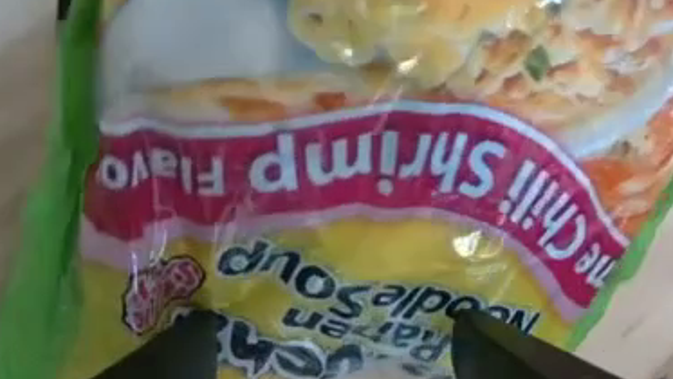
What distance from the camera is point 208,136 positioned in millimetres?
85

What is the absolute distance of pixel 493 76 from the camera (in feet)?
0.297

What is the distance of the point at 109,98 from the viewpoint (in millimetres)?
84

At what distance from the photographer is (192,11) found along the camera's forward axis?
0.081 meters

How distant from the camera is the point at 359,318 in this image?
10.3cm

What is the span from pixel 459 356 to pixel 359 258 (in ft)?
0.090

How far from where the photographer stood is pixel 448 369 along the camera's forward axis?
11.7 centimetres

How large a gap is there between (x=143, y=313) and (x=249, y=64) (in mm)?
44

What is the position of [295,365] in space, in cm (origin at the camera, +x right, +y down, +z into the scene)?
(-0.8, 3.3, 10.6)

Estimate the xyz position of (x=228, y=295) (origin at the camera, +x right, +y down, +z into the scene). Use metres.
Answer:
(-0.018, 0.018, 0.095)

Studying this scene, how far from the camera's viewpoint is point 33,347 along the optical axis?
0.323 feet

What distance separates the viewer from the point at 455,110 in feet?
0.298

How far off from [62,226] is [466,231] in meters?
0.069

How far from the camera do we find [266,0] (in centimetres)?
8.1

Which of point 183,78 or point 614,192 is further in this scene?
point 614,192

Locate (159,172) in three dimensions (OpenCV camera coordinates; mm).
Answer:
(-27, -3, 86)

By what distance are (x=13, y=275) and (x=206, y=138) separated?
0.149 ft

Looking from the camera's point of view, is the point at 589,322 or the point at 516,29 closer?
the point at 516,29

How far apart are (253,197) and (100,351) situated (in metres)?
0.039
